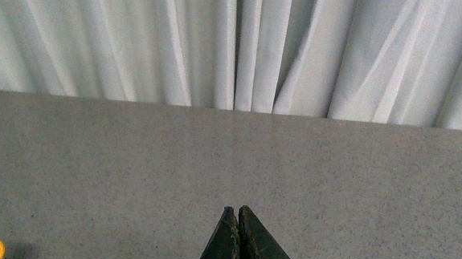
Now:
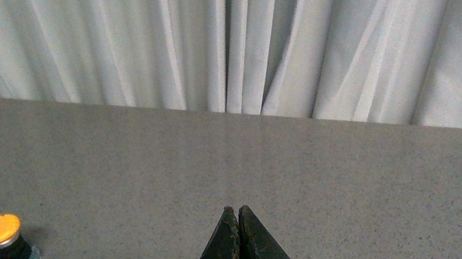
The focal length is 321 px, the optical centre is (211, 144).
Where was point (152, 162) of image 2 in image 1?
[154, 167]
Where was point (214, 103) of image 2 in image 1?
[221, 99]
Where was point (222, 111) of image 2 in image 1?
[230, 108]
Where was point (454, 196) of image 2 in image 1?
out of view
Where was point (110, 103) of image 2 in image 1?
[108, 95]
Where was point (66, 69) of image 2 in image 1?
[61, 60]
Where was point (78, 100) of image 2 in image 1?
[73, 92]
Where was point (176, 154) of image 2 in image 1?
[181, 158]
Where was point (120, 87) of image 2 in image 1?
[120, 81]
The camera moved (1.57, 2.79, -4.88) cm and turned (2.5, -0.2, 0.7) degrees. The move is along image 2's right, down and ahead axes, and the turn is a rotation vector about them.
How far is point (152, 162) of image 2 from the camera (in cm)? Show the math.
Same point in image 1: (154, 167)
Lens distortion: small
Corrected for the turn = (154, 167) rotated by (-2.5, 0.2, -0.7) degrees = (155, 182)
Shift in y = 182 - 162 = 20 px
Pixels from centre = 182 - 144 = 38 px
Depth = (focal length * move down - pixels from centre * move ahead) / shift = (321 * 2.79 - 38 * (-4.88)) / 20 = (895.59 - (-185.44)) / 20 = 1081.03 / 20 = 54.1 cm
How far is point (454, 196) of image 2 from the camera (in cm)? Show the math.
Same point in image 1: out of view, so can't triangulate
Depth by eye ≈ 45.5 cm
